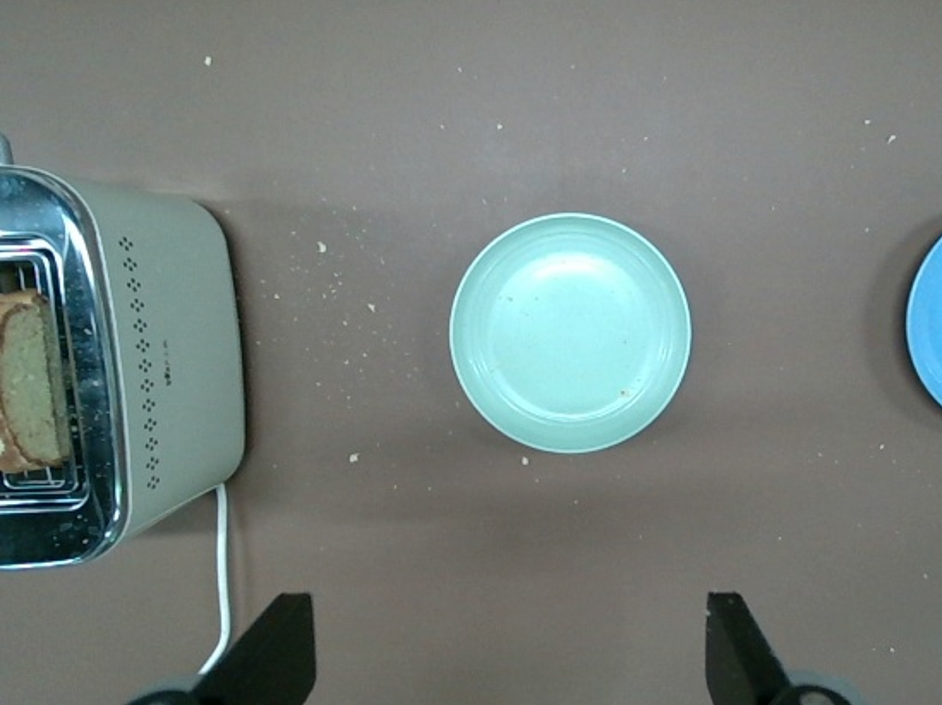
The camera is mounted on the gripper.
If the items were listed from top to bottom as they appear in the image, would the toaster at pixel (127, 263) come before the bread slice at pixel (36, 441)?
yes

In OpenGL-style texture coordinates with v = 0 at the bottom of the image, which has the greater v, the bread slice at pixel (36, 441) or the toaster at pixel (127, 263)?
the toaster

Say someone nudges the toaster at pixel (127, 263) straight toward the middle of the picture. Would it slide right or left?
right

